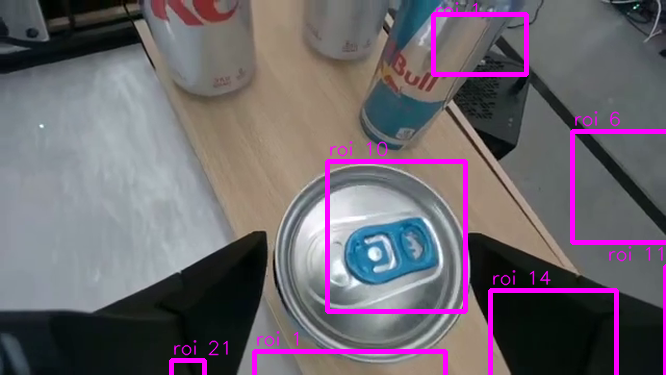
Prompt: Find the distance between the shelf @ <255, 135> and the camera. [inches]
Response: 10.0

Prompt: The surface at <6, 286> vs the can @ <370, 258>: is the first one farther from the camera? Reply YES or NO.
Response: YES

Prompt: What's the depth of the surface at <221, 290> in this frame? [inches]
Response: 2.9

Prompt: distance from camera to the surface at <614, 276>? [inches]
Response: 50.9

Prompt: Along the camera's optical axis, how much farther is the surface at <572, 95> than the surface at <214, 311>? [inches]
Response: 64.4

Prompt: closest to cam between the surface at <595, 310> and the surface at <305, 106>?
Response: surface at <595, 310>

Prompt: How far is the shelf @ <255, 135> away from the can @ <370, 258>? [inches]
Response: 6.6

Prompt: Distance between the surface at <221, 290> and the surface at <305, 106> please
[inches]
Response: 8.5

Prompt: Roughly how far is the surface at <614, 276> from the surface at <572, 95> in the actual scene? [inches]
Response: 36.1

